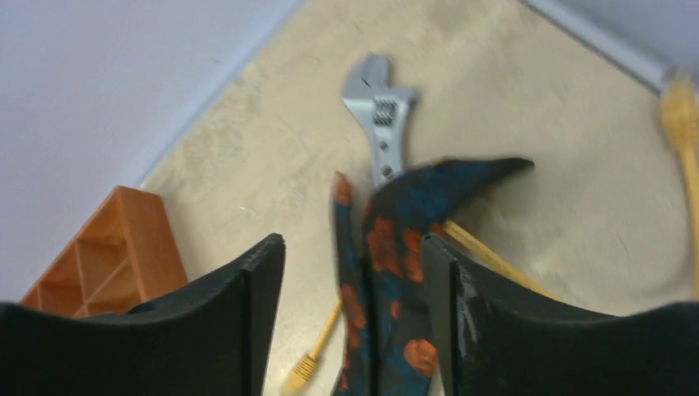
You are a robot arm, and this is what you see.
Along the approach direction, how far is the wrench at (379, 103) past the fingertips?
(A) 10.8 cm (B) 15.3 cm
B

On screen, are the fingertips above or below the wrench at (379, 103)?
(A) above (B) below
B

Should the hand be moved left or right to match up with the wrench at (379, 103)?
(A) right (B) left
A

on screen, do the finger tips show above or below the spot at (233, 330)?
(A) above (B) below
A

